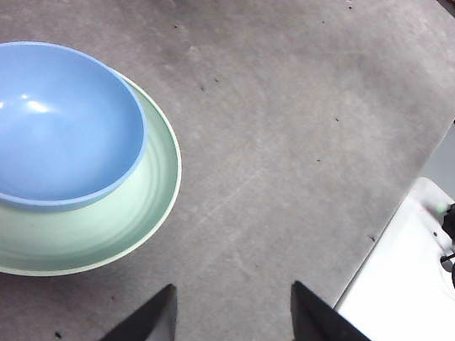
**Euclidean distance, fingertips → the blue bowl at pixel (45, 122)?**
The blue bowl at pixel (45, 122) sits 243 millimeters from the gripper's fingertips.

